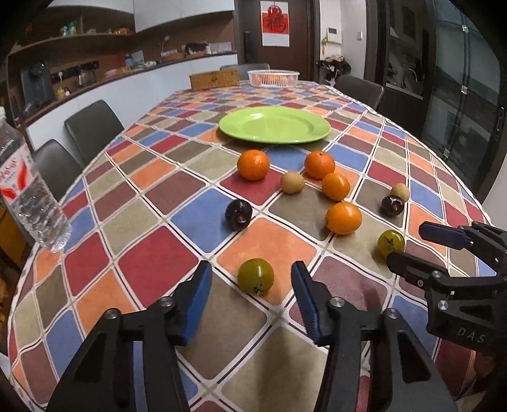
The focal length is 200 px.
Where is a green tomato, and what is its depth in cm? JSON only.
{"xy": [256, 275], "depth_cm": 12.9}
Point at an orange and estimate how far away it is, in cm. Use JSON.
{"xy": [254, 162], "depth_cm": 21.9}
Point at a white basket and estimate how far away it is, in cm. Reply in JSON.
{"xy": [259, 78], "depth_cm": 75.3}
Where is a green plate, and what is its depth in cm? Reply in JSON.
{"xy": [275, 125], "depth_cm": 36.6}
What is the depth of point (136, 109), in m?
1.210
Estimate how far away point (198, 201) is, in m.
0.218
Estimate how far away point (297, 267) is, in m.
0.106
